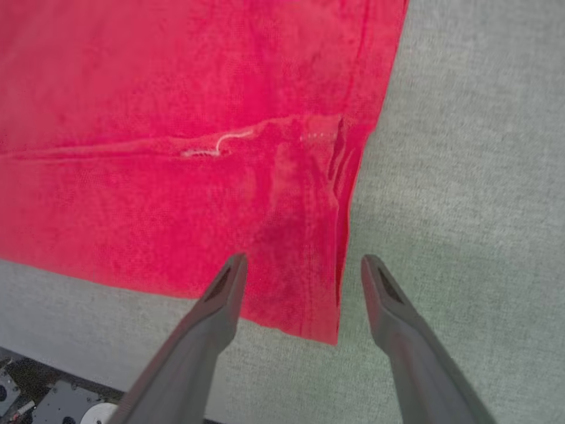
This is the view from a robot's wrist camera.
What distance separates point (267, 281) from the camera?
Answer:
Point (267, 281) sits about 14.6cm away.
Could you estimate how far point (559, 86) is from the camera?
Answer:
12.6cm, roughly.
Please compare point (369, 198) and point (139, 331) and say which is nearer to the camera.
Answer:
Point (369, 198) is nearer.
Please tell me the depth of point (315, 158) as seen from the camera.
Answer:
Roughly 13.8cm.
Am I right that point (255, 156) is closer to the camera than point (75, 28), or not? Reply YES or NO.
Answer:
YES.
